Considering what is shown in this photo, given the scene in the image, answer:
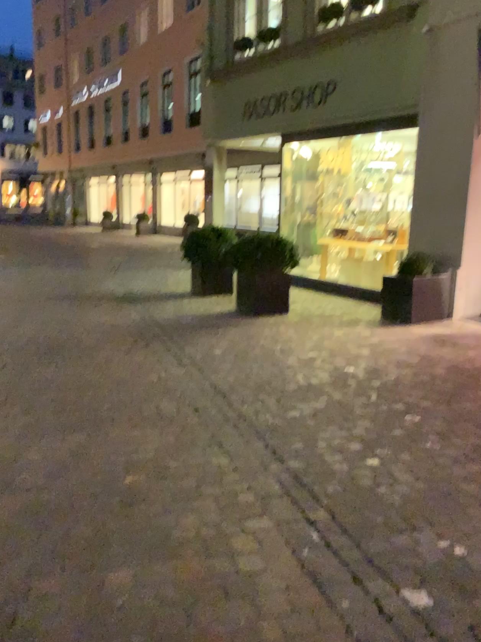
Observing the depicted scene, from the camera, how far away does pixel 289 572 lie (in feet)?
7.15

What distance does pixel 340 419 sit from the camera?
3.75 m

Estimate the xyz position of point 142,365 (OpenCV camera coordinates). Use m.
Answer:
(-0.79, 0.36, 4.90)

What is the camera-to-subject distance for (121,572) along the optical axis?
211 centimetres

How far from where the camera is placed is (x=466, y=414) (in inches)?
150

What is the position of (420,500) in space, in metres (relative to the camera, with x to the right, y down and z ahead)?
(0.81, 0.80, 2.70)

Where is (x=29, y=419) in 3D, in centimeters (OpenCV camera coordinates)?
(-123, 58, 358)

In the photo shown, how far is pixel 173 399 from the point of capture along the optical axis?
13.4ft

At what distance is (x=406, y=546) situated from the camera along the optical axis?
2.35 meters

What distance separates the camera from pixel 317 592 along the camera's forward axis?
2.07 metres

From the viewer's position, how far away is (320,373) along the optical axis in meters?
4.77

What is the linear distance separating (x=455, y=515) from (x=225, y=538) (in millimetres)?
991

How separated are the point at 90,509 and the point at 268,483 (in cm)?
84

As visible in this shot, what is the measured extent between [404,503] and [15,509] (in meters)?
1.66

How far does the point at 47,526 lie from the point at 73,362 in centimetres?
264

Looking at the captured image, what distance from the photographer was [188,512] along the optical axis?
8.46 feet
